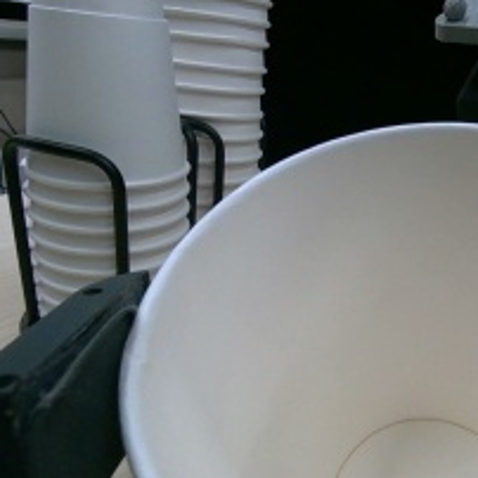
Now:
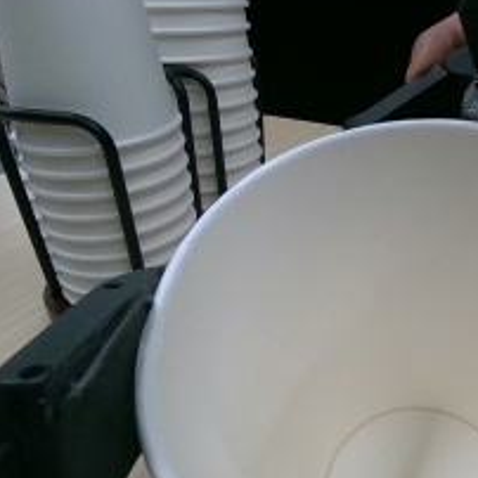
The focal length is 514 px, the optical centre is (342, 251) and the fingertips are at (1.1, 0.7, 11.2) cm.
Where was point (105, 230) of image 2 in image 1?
[98, 266]
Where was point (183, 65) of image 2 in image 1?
[198, 118]
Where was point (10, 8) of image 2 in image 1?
[50, 44]
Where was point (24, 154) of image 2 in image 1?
[31, 182]
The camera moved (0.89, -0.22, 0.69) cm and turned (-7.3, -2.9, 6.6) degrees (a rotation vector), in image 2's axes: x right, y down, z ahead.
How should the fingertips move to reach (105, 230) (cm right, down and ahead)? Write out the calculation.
Match in image 1: (98, 266)
Lens distortion: small
With the camera's turn undone = (98, 266) rotated by (7.3, 2.9, -6.6) degrees = (128, 227)
Shift in x = 128 − 105 = 23 px
Pixels from centre = 128 − 342 = -214 px
Depth = (focal length × move right − pixels from centre × move ahead) / shift = (514 × 0.89 − (-214) × 0.69) / 23 = (457.46 − (-147.66)) / 23 = 605.12 / 23 = 26.3 cm
Right of the camera = (x − centre x) × depth / focal length = (105 − 342) × 26.3 / 514 = -12.1 cm
Down from the camera = (y − centre y) × depth / focal length = (230 − 251) × 26.3 / 514 = -1.1 cm
From the fingertips = (right, down, depth) − fingertips = (-12.1, -1.1, 26.3) − (1.1, 0.7, 11.2) = (-13.2, -1.8, 15.1) cm
Is that point where the fingertips would close? no
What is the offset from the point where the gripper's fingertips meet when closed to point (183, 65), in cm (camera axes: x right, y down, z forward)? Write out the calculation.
Match in image 1: (198, 118)
Lens distortion: small
With the camera's turn undone = (198, 118) rotated by (7.3, 2.9, -6.6) degrees = (202, 65)
Shift in x = 202 − 183 = 19 px
Pixels from centre = 202 − 342 = -140 px
Depth = (focal length × move right − pixels from centre × move ahead) / shift = (514 × 0.89 − (-140) × 0.69) / 19 = (457.46 − (-96.6)) / 19 = 554.06 / 19 = 29.2 cm
Right of the camera = (x − centre x) × depth / focal length = (183 − 342) × 29.2 / 514 = -9.0 cm
Down from the camera = (y − centre y) × depth / focal length = (65 − 251) × 29.2 / 514 = -10.6 cm
From the fingertips = (right, down, depth) − fingertips = (-9.0, -10.6, 29.2) − (1.1, 0.7, 11.2) = (-10.1, -11.3, 18.0) cm
Is that point where the fingertips would close? no
